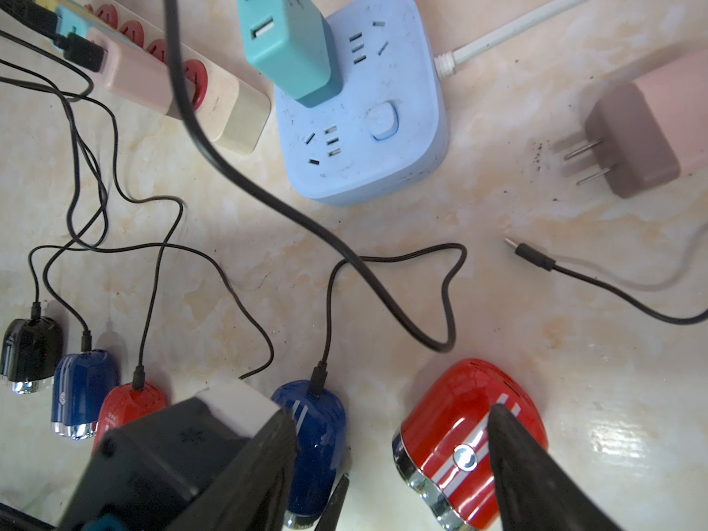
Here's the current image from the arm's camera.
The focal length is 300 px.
**Question:** If the picture were reflected across its vertical centre line, is the teal adapter at (x=294, y=45) then to the left or right of the red shaver? Answer in JSON.
**Answer:** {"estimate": "right"}

**Question:** After rotating the photo 90 degrees clockwise, is the red shaver lower or higher than the teal adapter at (x=294, y=45)? Answer in JSON.
**Answer:** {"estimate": "lower"}

**Question:** A horizontal line sweeps up the photo from the bottom edge. Which of the red shaver or the teal adapter at (x=294, y=45) does it touch first? Answer in JSON.
**Answer:** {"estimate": "the red shaver"}

**Question:** Which is safer from a crop that removes the bottom part of the photo, the red shaver or the teal adapter at (x=294, y=45)? Answer in JSON.
**Answer:** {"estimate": "the teal adapter"}

**Question:** With pixel x growing to the right, is the x of the pink adapter at (x=684, y=110) minus the x of the pale blue power cube at (x=367, y=114) positive or negative? Answer in JSON.
**Answer:** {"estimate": "positive"}

